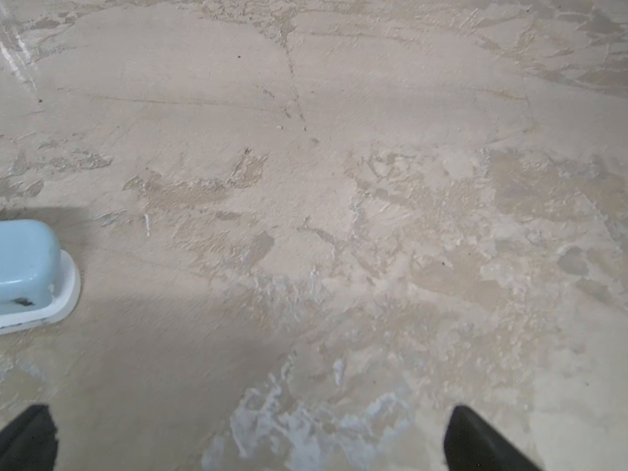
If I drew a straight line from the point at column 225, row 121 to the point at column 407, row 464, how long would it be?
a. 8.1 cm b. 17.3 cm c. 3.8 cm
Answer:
b
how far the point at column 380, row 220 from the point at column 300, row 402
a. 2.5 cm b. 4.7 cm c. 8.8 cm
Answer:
c
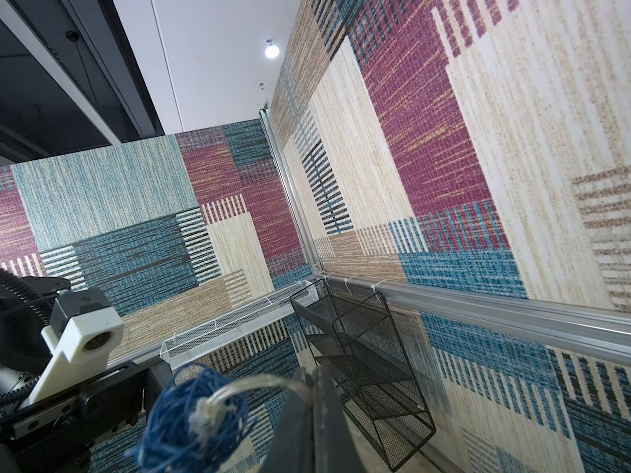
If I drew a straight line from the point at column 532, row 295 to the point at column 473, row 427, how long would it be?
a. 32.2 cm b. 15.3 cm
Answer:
a
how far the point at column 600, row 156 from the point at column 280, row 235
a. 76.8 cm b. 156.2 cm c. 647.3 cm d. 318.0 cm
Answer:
a
